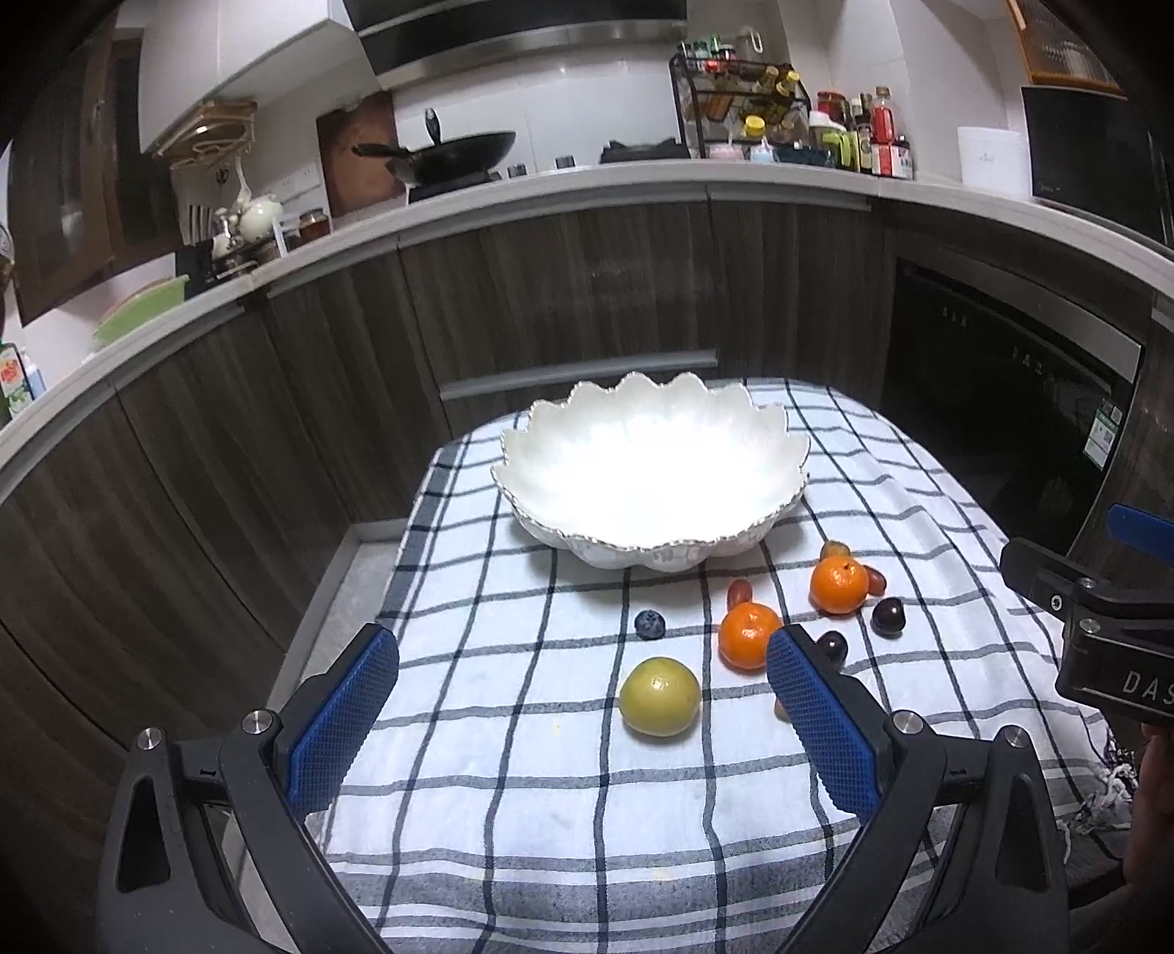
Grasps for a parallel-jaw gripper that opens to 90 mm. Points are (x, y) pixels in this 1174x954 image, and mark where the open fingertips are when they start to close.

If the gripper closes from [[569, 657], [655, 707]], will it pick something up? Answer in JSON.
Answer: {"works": false, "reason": "finger_hits_object"}

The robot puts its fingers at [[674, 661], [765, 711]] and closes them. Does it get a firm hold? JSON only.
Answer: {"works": false, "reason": "slips"}

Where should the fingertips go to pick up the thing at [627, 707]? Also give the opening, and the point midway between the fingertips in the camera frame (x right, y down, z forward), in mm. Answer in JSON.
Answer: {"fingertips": [[605, 710], [715, 707]], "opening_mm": 69, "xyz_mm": [49, 128, 252]}

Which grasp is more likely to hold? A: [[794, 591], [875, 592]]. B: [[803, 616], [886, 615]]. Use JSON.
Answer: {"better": "A", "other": "slips"}

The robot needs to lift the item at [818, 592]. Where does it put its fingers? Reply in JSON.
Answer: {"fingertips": [[797, 579], [875, 608]]}

